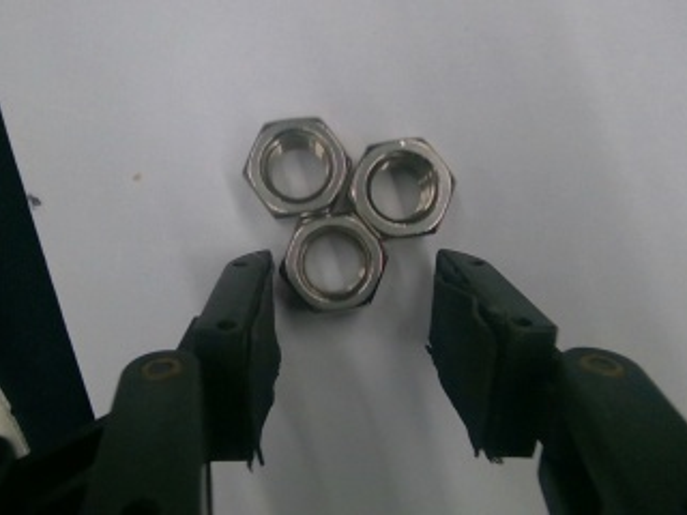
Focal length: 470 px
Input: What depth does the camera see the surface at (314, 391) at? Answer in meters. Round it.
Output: It's roughly 0.11 meters from the lens.
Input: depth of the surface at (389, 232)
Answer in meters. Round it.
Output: Roughly 0.11 meters.
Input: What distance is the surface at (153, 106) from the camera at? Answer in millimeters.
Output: Close to 108 millimeters.
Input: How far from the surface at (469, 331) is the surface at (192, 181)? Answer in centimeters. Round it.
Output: 7 centimeters or so.
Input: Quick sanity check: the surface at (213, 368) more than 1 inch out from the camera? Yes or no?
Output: yes
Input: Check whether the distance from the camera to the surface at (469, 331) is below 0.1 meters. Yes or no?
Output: yes
